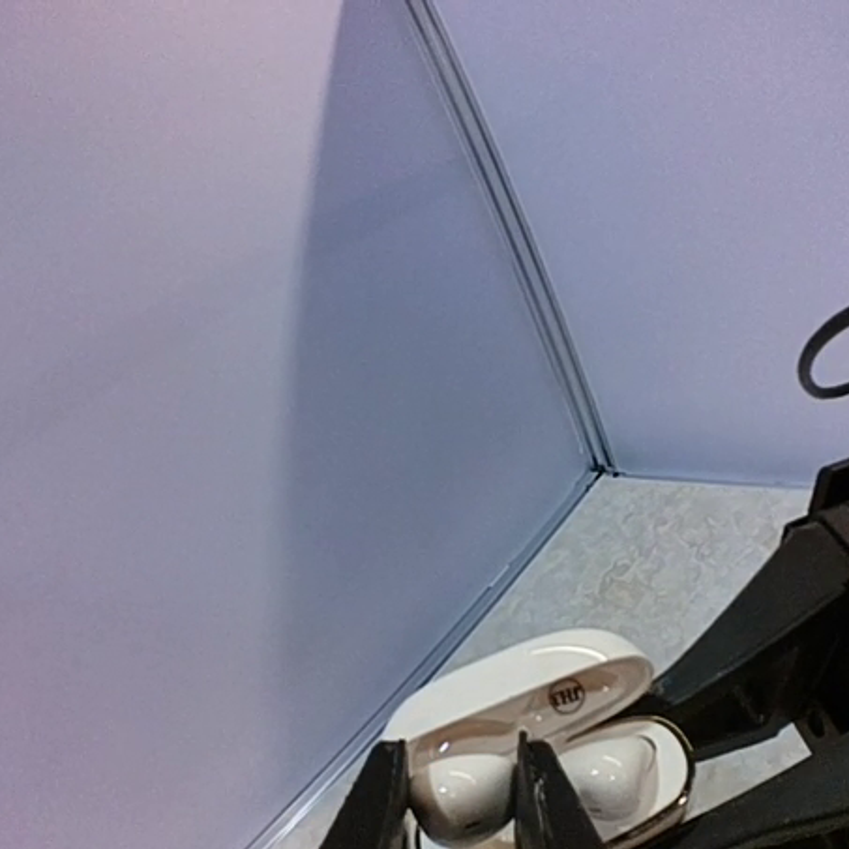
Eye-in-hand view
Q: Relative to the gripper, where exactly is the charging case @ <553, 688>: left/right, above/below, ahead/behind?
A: 1.6 centimeters to the right; 0.2 centimeters up; 1.7 centimeters forward
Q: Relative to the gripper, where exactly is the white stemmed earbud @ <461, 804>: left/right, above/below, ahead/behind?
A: 0.0 centimeters to the right; 0.0 centimeters down; 0.7 centimeters back
